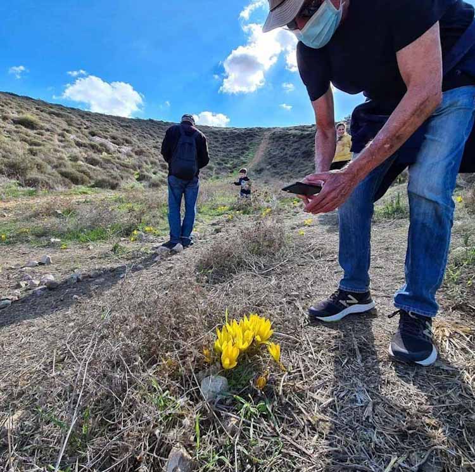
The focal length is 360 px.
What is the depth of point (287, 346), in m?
1.355
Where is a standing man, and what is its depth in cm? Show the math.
Location: (183, 177)
Endpoints: (179, 250), (187, 115)
Apparent size = √((187 - 179)² + (250 - 115)²) = 135 px
Actual size ≈ 142.1 cm
Depth = focal length · actual size / apparent size = 360 · 142.1 / 135 = 378.9 cm
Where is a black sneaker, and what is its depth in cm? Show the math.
Location: (341, 306)
Endpoints: (308, 313), (371, 299)
Apparent size = √((371 - 308)² + (313 - 299)²) = 65 px
Actual size ≈ 28.4 cm
Depth = focal length · actual size / apparent size = 360 · 28.4 / 65 = 157.3 cm
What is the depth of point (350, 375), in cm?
123.6
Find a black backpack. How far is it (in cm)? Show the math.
Location: (185, 157)
Endpoints: (182, 126), (183, 179)
Apparent size = √((183 - 182)² + (179 - 126)²) = 53 px
Actual size ≈ 54.6 cm
Depth = focal length · actual size / apparent size = 360 · 54.6 / 53 = 370.9 cm
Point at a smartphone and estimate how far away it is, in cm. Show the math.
Location: (303, 188)
Endpoints: (282, 188), (321, 189)
Apparent size = √((321 - 282)² + (189 - 188)²) = 39 px
Actual size ≈ 14.4 cm
Depth = focal length · actual size / apparent size = 360 · 14.4 / 39 = 132.9 cm
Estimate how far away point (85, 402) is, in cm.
109.4
